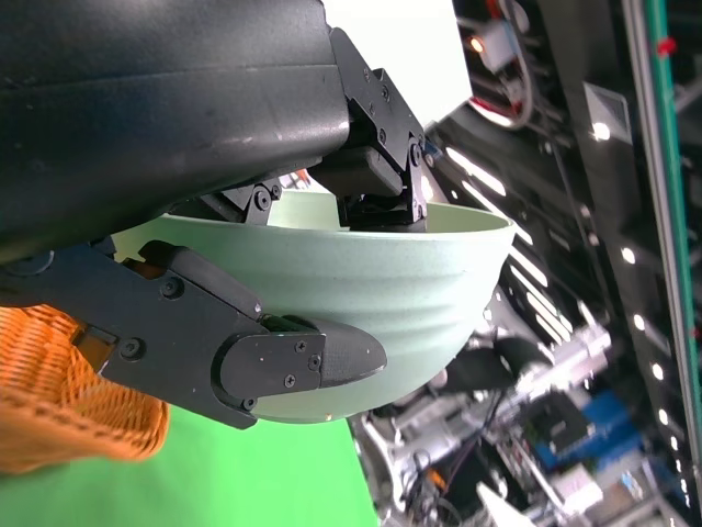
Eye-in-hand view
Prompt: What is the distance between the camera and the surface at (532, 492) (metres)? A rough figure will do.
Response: 2.96 metres

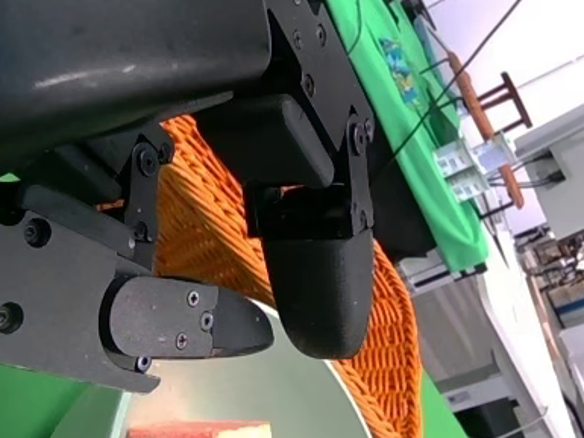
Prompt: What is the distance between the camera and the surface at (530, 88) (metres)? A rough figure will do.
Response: 1.99 metres

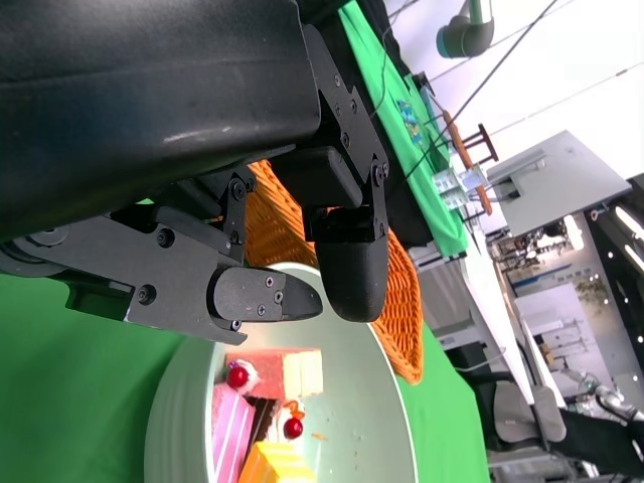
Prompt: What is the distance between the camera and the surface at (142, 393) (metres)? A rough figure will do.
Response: 0.24 metres

